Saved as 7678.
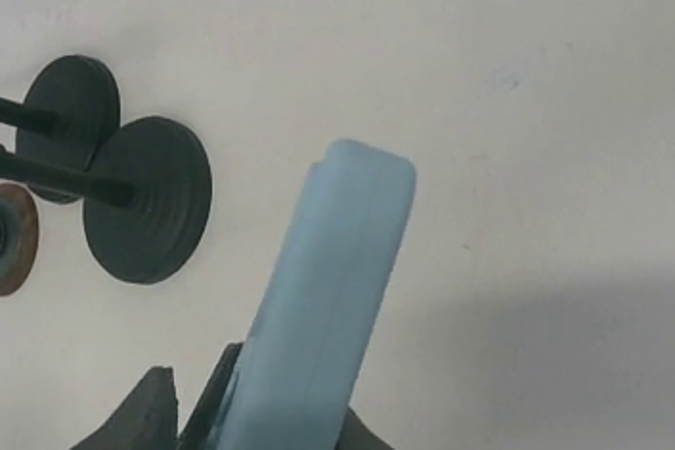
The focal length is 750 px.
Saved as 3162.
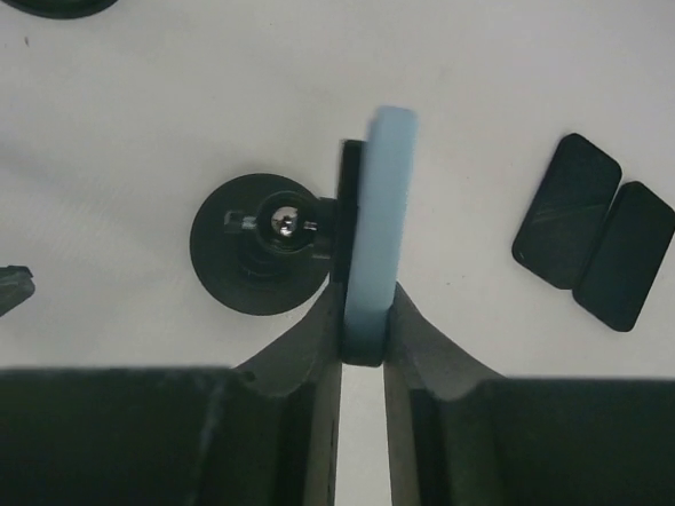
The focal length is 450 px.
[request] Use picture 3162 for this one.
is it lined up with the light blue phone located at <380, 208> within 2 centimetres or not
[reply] No
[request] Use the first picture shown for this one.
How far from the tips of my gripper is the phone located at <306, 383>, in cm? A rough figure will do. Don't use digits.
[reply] Six centimetres
